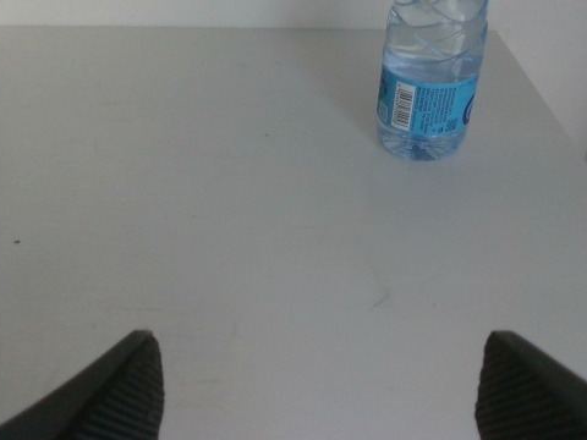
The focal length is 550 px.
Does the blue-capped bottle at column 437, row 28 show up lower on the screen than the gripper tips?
no

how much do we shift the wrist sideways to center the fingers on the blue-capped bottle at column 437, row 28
7.9 centimetres right

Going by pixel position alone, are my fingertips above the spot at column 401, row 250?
no

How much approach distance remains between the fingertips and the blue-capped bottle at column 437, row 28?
25.8 centimetres

